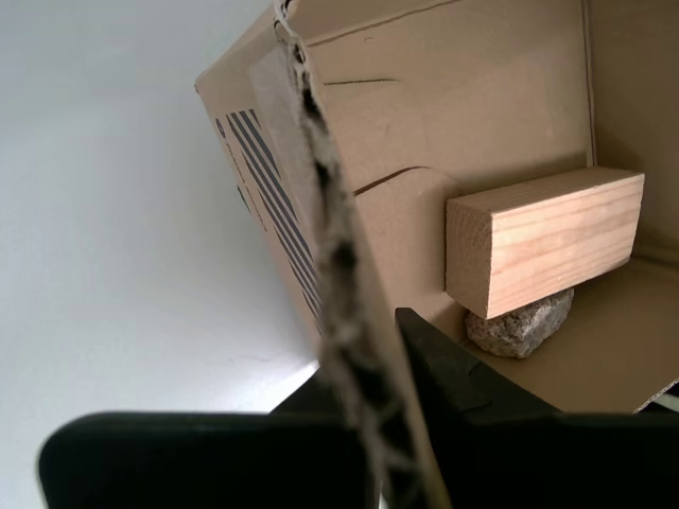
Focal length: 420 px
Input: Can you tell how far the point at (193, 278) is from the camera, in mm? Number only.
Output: 182
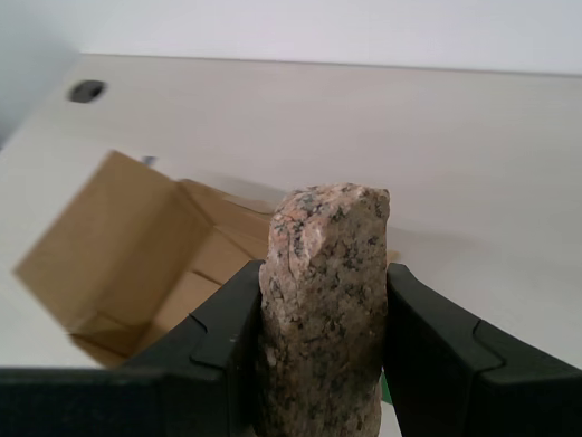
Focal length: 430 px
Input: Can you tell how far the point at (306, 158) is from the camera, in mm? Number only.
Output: 599
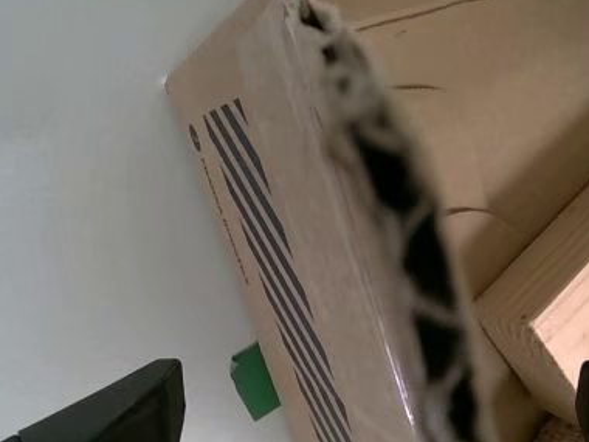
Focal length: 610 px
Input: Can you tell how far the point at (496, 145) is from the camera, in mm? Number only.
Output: 228
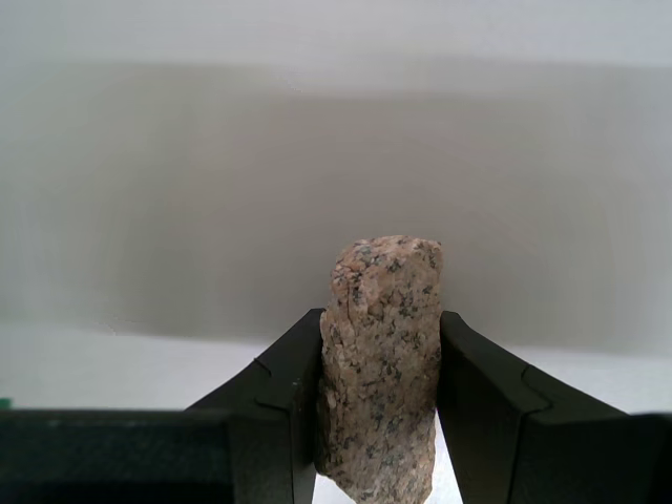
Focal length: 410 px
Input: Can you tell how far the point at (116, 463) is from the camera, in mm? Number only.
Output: 36
